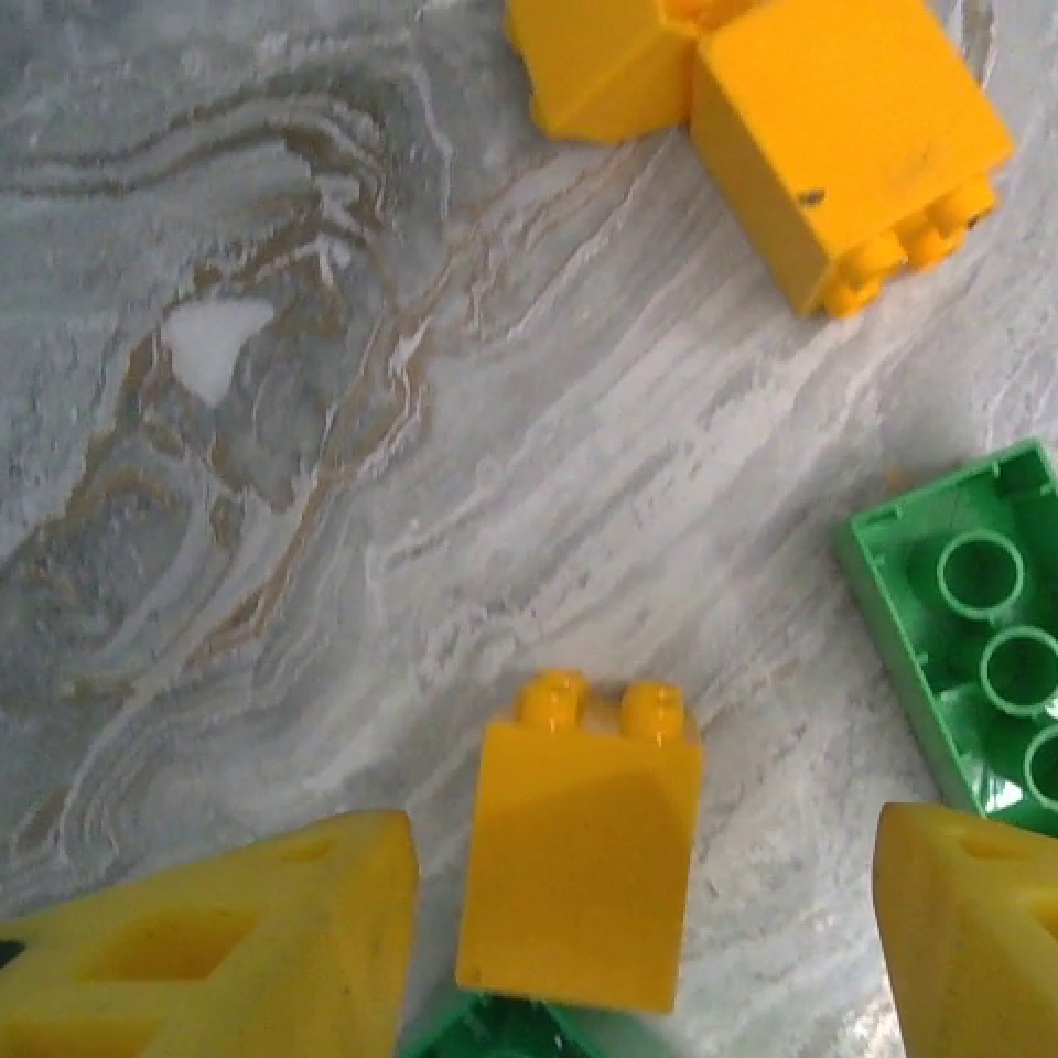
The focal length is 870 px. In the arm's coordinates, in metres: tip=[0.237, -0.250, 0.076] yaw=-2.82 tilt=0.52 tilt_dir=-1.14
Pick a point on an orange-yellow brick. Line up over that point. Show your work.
Orange-yellow brick: at (578, 862)
Spot straight below the gripper: (653, 794)
Gap right in the picture: about -0.011 m
Gap up in the picture: about -0.010 m
Picture right, in the arm's axes = (cos(yaw), sin(yaw)) = (cos(-2.82), sin(-2.82)) = (-0.949, -0.316)
Picture up, in the arm's axes = (-sin(yaw), cos(yaw)) = (0.316, -0.949)
Move = gap right * picture right + gap up * picture up = -0.011 * (-0.949, -0.316) + (-0.010) * (0.316, -0.949) = (0.007, 0.013) m
New position = tip + move = (0.237, -0.250) + (0.007, 0.013) = (0.244, -0.237) m
Length of the move = sqrt(0.007^2 + 0.013^2) = 0.015 m
Lined up to begin with (within 0.02 m)? 0.015 < 0.02, so yes
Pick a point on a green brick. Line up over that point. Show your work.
Green brick: at (1019, 653)
Spot straight below the gripper: (653, 794)
Gap right in the picture: about 0.058 m
Gap up in the picture: about 0.018 m
Picture right, in the arm's axes = (cos(yaw), sin(yaw)) = (cos(-2.82), sin(-2.82)) = (-0.949, -0.316)
Picture up, in the arm's axes = (-sin(yaw), cos(yaw)) = (0.316, -0.949)
Move = gap right * picture right + gap up * picture up = 0.058 * (-0.949, -0.316) + 0.018 * (0.316, -0.949) = (-0.049, -0.035) m
New position = tip + move = (0.237, -0.250) + (-0.049, -0.035) = (0.188, -0.285) m
Length of the move = sqrt((-0.049)^2 + (-0.035)^2) = 0.060 m
Lined up to begin with (within 0.02 m)? 0.060 >= 0.02, so no
